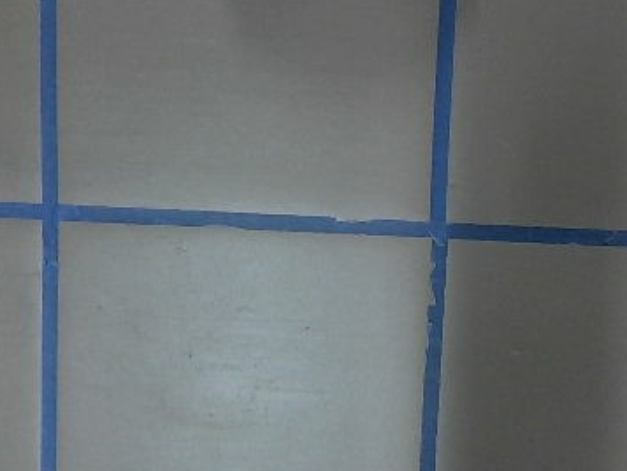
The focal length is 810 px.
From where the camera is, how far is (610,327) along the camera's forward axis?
0.49m

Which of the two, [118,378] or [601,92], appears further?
[118,378]

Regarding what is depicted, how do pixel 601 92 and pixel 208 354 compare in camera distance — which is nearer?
pixel 601 92

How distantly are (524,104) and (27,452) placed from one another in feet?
1.25

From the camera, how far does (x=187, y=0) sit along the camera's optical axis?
497 millimetres

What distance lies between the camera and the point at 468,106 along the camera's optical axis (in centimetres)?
48.3

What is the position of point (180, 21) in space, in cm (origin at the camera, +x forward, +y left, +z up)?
(49.9, 8.0, 12.8)

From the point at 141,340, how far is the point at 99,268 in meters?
0.05

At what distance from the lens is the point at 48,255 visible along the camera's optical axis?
20.63 inches

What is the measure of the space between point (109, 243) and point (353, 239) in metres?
0.15

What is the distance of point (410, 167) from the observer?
492mm

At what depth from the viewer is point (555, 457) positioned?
500 mm

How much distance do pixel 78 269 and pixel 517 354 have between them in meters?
0.28

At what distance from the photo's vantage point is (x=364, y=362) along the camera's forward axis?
50.8cm

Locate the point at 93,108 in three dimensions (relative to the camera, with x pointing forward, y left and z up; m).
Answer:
(0.511, 0.133, 0.078)

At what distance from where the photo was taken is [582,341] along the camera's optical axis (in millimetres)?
491

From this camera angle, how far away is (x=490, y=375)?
0.50 m

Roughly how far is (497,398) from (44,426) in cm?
28.8

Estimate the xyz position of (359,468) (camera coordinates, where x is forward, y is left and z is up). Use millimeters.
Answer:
(516, -29, -147)
